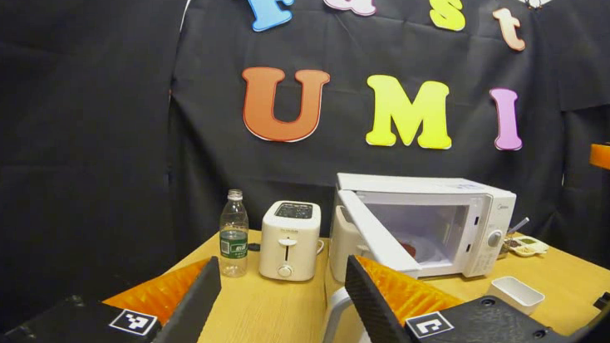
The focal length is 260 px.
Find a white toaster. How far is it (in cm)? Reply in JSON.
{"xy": [286, 247], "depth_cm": 47.1}
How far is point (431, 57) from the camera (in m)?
0.880
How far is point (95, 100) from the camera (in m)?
0.615
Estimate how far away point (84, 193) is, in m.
0.588
